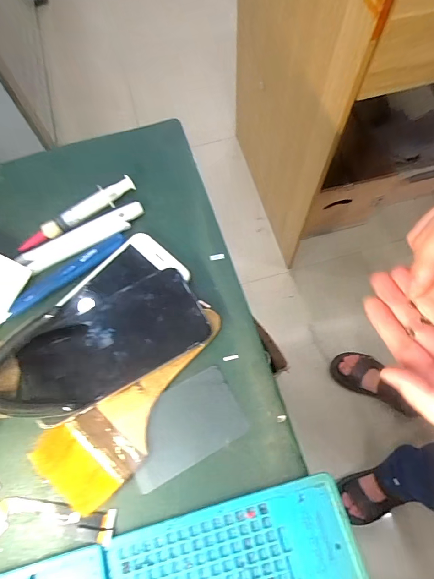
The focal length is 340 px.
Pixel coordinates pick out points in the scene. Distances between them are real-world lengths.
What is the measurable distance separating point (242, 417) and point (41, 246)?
224 millimetres

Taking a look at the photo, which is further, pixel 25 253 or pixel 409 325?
pixel 25 253

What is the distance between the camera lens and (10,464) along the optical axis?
24.9cm

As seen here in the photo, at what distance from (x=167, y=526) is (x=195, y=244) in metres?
0.21

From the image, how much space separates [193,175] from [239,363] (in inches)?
7.51

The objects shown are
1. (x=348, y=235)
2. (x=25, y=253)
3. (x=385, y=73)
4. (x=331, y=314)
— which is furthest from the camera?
(x=348, y=235)

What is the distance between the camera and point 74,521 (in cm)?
23.3

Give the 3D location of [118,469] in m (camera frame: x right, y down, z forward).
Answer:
(-0.069, 0.126, 0.241)

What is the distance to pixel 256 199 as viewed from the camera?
1224mm

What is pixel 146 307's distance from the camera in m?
0.27

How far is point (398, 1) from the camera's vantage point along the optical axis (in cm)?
41.3

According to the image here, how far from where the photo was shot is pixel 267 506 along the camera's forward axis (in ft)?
0.76

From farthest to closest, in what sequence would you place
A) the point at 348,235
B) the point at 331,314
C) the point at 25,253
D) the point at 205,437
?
1. the point at 348,235
2. the point at 331,314
3. the point at 25,253
4. the point at 205,437

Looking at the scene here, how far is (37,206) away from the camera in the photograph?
0.33 meters

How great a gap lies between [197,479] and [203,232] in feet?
0.65

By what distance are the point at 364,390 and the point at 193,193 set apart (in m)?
0.85

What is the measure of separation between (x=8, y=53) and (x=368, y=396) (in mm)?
1977

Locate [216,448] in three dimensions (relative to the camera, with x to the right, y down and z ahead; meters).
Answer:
(0.000, 0.114, 0.248)

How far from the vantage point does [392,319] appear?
0.27m

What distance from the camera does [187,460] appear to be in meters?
0.24

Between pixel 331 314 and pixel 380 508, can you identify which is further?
pixel 331 314

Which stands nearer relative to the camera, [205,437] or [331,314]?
[205,437]

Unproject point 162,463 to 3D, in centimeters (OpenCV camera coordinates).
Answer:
(-3.9, 12.3, 24.4)
